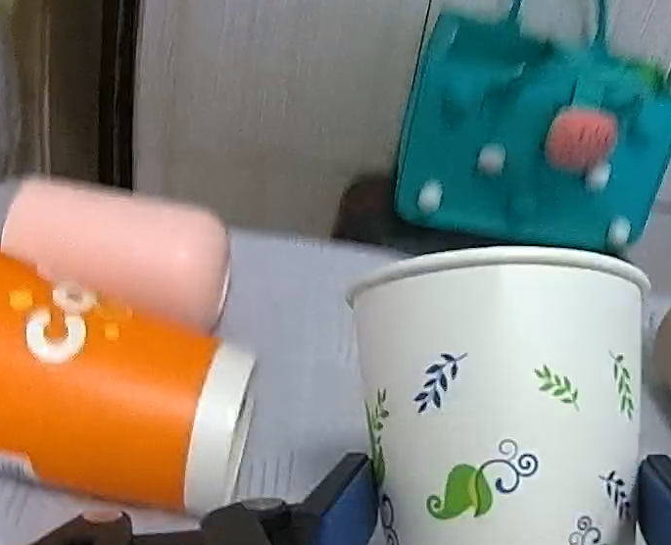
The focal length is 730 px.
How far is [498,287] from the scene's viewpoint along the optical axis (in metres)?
0.128

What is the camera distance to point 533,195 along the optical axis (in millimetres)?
770

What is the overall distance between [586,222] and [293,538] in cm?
74.6

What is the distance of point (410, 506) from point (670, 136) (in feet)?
2.318

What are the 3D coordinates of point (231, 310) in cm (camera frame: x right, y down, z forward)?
(-5.1, 1.8, 35.8)

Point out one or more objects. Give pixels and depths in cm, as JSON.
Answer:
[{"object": "orange paper cup", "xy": [51, 371], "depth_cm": 22.0}, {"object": "pink tumbler", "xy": [121, 247], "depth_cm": 31.0}]

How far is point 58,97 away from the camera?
3.400 ft

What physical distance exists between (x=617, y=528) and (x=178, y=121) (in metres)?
0.859

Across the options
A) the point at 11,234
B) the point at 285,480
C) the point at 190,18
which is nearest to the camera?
the point at 285,480

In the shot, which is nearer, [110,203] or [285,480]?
[285,480]

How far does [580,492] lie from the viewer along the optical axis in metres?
0.123

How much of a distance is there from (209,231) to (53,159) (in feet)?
2.810

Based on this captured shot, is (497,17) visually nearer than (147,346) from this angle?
No

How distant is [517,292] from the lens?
0.128 metres

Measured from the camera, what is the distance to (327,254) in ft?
1.369

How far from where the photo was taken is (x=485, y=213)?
2.591ft

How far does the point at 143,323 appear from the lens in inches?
9.50

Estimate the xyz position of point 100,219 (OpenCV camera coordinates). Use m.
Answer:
(-0.105, -0.024, 0.313)
